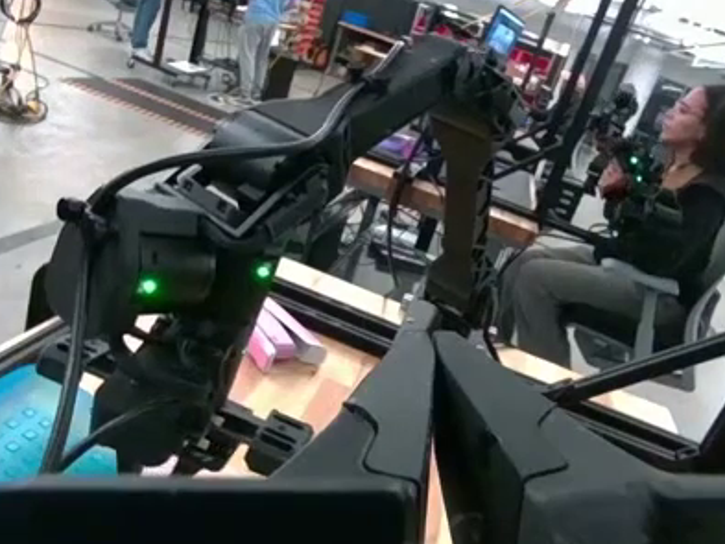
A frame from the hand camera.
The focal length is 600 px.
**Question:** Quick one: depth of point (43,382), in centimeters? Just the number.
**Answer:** 54

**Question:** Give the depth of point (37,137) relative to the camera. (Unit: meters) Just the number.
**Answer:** 3.67

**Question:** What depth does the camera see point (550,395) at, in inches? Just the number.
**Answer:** 30

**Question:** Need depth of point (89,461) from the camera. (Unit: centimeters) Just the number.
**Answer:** 48

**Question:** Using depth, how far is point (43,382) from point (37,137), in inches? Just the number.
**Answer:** 145

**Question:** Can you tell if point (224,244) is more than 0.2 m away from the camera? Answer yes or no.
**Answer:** Yes

